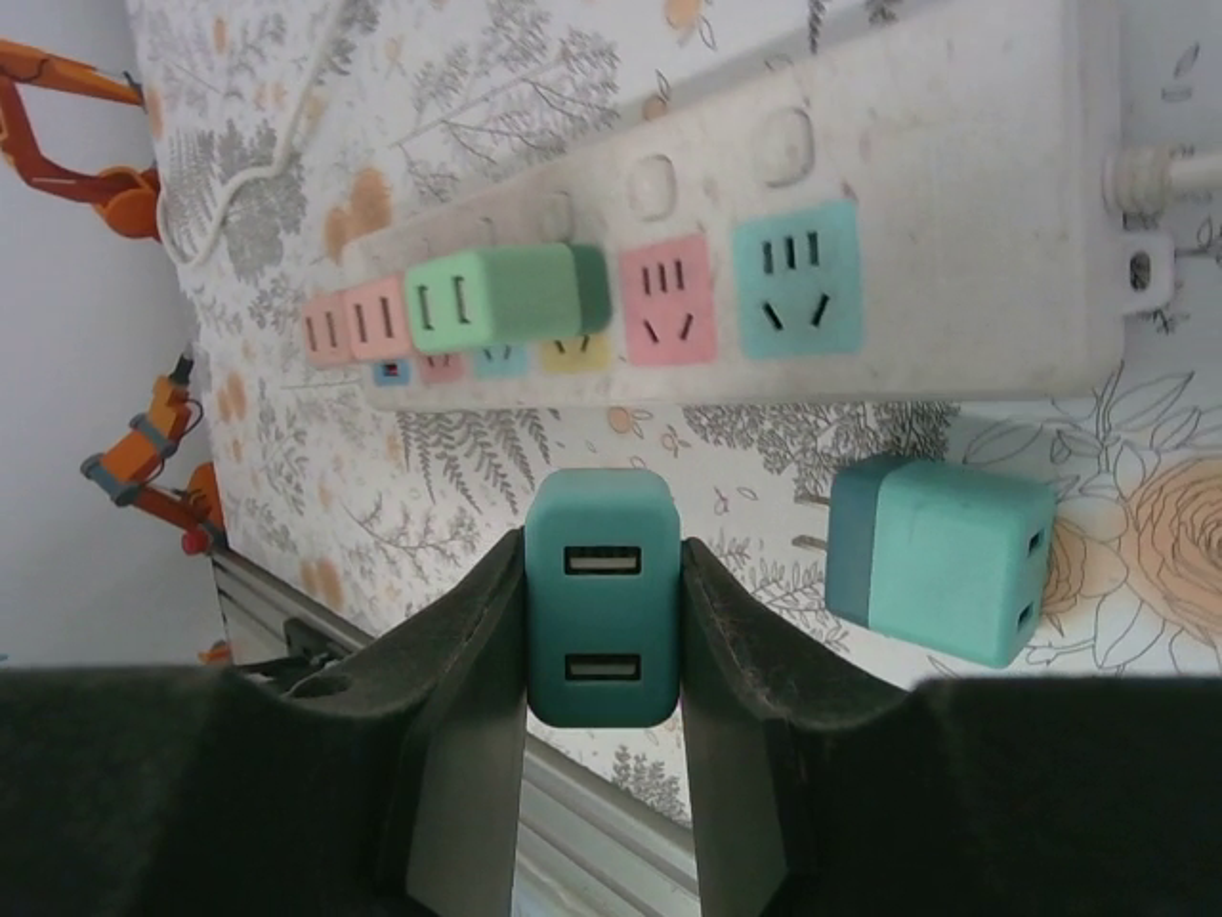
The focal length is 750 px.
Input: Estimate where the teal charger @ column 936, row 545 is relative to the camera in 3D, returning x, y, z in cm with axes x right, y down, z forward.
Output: [7.2, 2.0, 16.8]
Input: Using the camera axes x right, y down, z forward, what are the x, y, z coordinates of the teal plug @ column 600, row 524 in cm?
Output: [-0.2, 1.1, 12.4]
